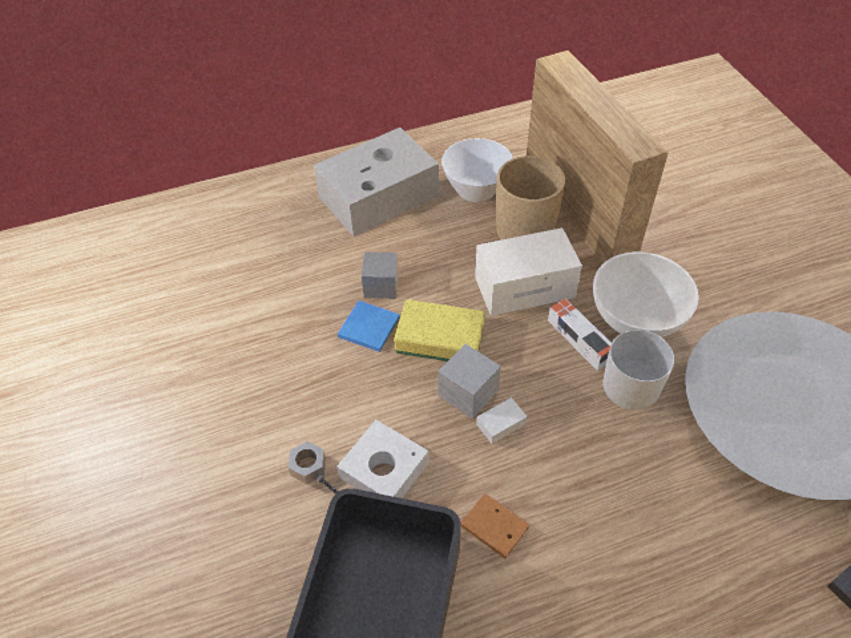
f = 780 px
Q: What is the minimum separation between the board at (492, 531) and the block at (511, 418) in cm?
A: 6.7
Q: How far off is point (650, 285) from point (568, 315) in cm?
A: 13.1
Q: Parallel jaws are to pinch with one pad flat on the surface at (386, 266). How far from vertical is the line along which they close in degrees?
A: 0
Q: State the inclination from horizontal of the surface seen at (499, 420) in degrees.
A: 0
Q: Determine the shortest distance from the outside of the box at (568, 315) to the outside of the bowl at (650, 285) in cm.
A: 1.5
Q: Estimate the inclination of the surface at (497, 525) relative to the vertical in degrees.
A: 90
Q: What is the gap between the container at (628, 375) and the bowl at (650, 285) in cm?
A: 0.6
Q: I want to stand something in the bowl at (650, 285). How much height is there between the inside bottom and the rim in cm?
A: 5.2
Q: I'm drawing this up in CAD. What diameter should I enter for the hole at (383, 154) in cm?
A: 3.1
